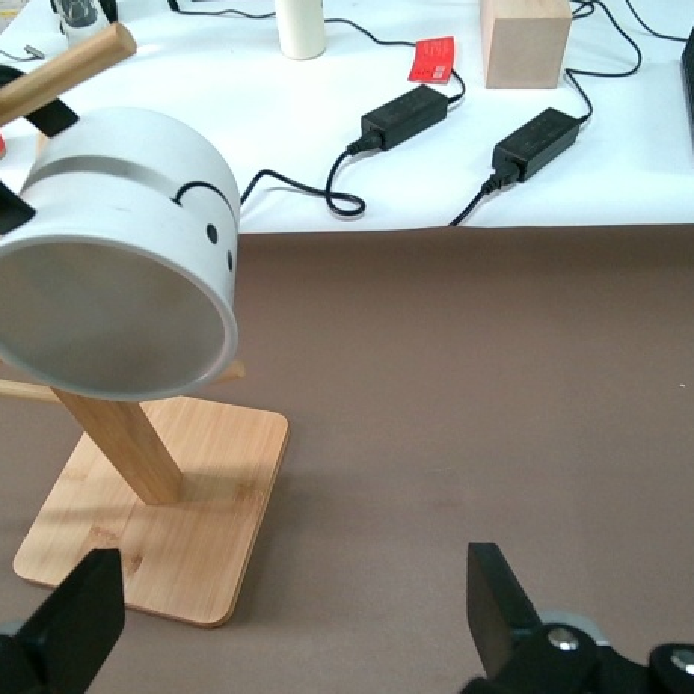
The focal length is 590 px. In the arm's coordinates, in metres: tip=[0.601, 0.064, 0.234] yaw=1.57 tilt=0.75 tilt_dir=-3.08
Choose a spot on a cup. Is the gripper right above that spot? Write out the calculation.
Cup: pixel (100, 287)
Going straight down, the gripper lands at: (346, 681)
Offset right in the picture ≈ -0.074 m
Offset up in the picture ≈ 0.097 m
Picture right, in the arm's axes = (cos(yaw), sin(yaw)) = (cos(1.57), sin(1.57)) = (0.001, 1.000)
Picture up, in the arm's axes = (-sin(yaw), cos(yaw)) = (-1.000, 0.001)
Move = offset right × picture right + offset up × picture up = -0.074 × (0.001, 1.000) + 0.097 × (-1.000, 0.001) = (-0.097, -0.074) m
Target = tip + move = (0.601, 0.064) + (-0.097, -0.074) = (0.504, -0.010) m
Distance to move = √((-0.097)² + (-0.074)²) = 0.122 m
Lined up (within 0.02 m)? 0.122 ≥ 0.02, so no
